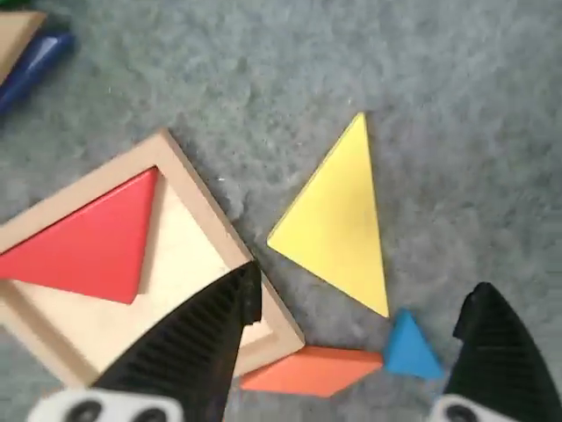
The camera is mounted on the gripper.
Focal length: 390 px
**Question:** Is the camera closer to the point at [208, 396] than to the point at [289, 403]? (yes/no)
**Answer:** Yes

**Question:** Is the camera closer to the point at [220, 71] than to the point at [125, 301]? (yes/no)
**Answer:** Yes

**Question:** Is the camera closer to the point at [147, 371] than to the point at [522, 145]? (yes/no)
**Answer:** Yes

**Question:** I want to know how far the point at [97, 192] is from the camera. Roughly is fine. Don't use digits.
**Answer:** Seven inches

